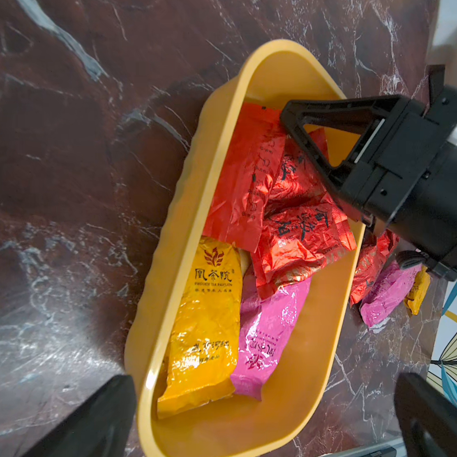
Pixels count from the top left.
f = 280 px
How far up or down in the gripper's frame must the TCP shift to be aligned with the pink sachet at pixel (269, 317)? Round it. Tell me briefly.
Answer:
Move the gripper 7 cm down.
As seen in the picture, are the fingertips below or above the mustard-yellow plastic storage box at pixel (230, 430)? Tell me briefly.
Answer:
The fingertips appear above the mustard-yellow plastic storage box at pixel (230, 430) in the picture.
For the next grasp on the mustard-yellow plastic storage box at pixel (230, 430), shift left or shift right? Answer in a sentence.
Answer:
Horizontally, the mustard-yellow plastic storage box is offset from the gripper to the left.
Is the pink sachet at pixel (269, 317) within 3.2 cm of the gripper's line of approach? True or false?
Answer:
False.
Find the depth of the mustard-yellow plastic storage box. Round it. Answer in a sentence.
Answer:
The mustard-yellow plastic storage box is at a depth of 19 cm.
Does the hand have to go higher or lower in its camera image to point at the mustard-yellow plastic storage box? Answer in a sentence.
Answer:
For the fingers to point right at the mustard-yellow plastic storage box, the wrist-cam view says move down.
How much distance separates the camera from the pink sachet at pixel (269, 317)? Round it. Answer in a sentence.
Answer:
From the look of it, the pink sachet at pixel (269, 317) is 22 cm from the camera.
